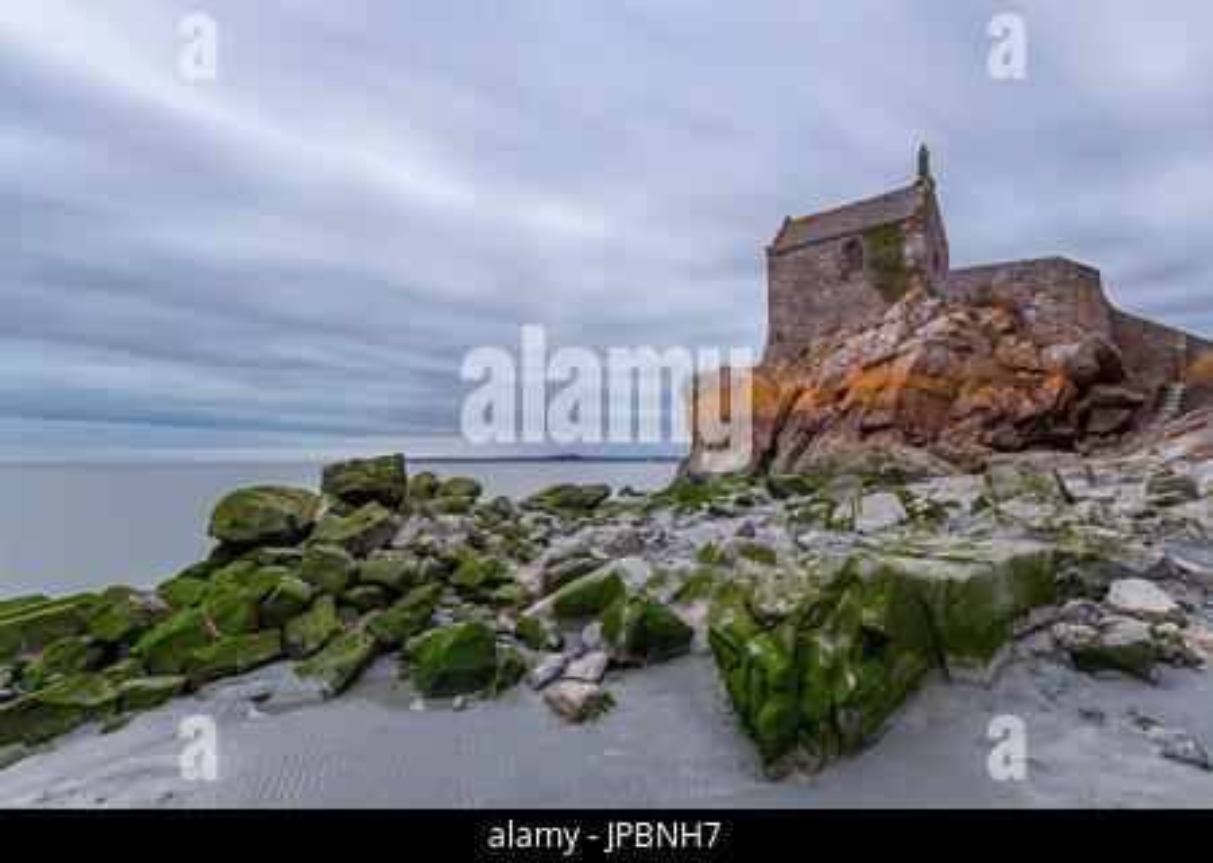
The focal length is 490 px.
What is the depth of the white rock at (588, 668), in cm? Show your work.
Edges: (565, 666), (608, 666)
Physical size ≈ 35.9 cm
Apparent size = 608 − 565 = 43 px
Distance = focal length × physical size / apparent size = 490 × 35.9 / 43 = 409.1 cm
